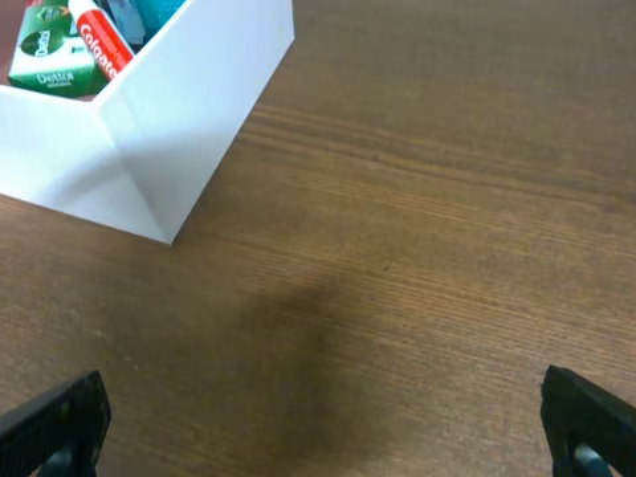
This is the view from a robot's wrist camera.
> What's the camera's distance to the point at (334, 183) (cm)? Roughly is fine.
25
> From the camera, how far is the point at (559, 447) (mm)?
88
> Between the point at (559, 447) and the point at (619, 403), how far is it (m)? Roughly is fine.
0.02
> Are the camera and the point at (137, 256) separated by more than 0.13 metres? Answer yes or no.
Yes
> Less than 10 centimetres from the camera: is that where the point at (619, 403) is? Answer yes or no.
Yes
